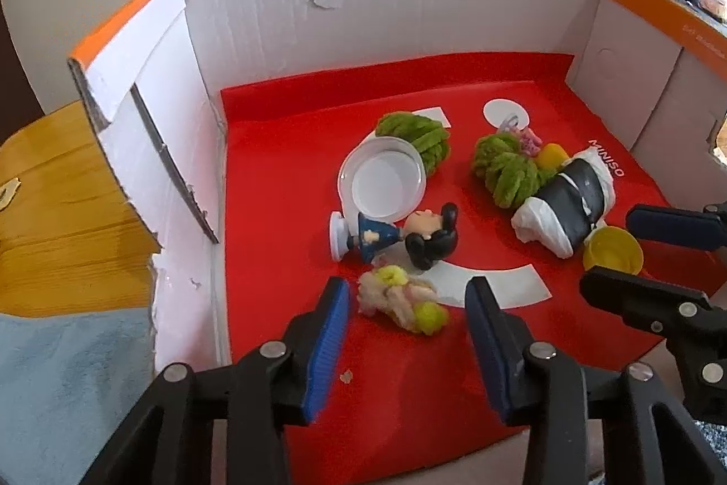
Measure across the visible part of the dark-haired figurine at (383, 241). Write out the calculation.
Actual span ≈ 5.1 cm
Opposite edges: (330, 246), (457, 235)
Span in pixels = √((457 - 330)² + (246 - 235)²) = 127 px
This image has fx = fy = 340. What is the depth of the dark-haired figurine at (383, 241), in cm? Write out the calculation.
Distance from the camera = focal length · actual span / span in pixels = 340 · 5.1 / 127 = 13.7 cm
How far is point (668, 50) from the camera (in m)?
0.156
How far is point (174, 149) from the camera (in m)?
0.111
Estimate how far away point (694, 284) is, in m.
0.135
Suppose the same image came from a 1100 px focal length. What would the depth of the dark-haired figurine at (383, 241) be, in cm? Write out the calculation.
Distance from the camera = focal length · actual span / span in pixels = 1100 · 5.1 / 127 = 44.2 cm
